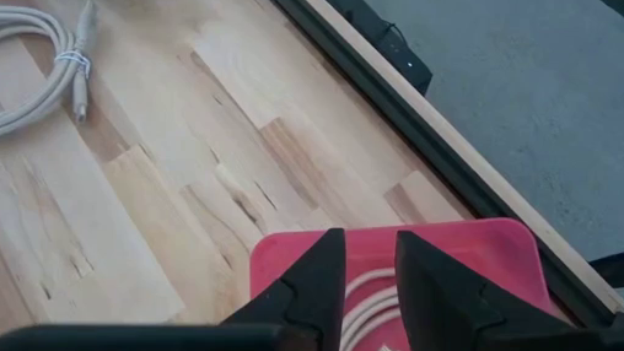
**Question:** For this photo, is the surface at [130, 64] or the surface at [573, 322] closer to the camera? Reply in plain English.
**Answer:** In this photo, of the surface at [130, 64] and the surface at [573, 322], the one closer to the camera is the surface at [573, 322].

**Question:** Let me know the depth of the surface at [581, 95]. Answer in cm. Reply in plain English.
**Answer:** The surface at [581, 95] sits 135.1 cm from the camera.

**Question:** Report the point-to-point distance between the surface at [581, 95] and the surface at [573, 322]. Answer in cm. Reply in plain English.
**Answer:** distance from the surface at [581, 95] to the surface at [573, 322] is roughly 136.4 cm

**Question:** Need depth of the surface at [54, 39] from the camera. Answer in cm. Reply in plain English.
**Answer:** The distance between the lens and the surface at [54, 39] is 39.3 cm.

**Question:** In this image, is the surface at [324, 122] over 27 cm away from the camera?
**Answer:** yes

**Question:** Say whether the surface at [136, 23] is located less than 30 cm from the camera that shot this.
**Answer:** no

